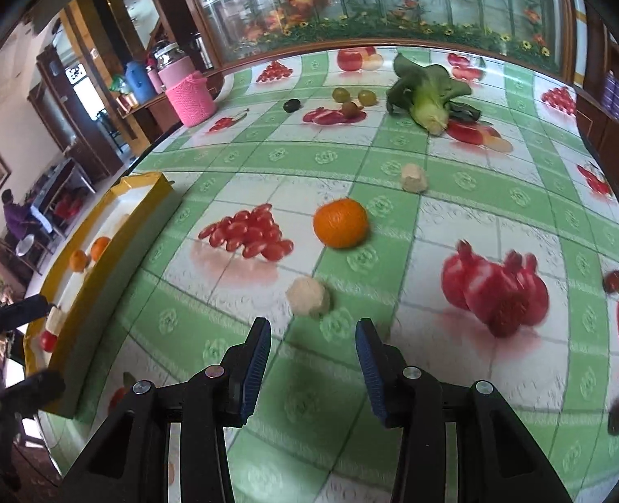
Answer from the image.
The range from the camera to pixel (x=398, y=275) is 15cm.
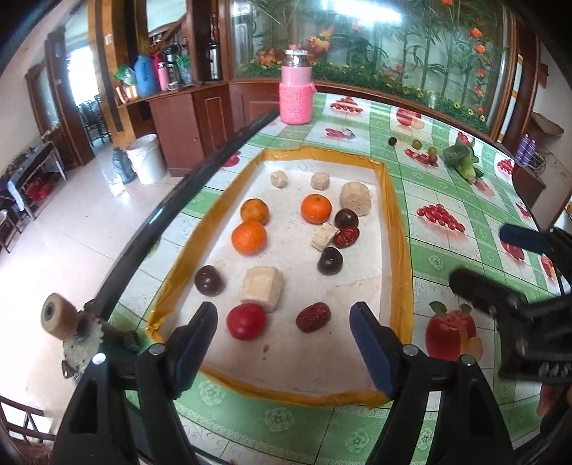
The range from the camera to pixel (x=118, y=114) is 129cm.
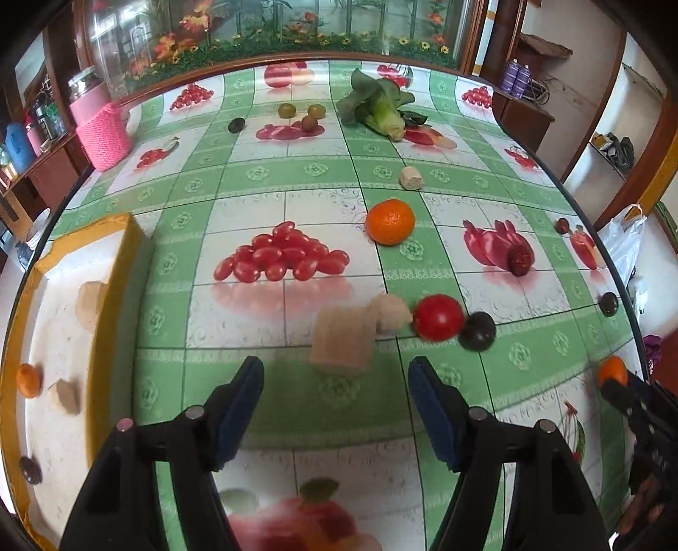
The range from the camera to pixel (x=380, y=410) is 14cm.
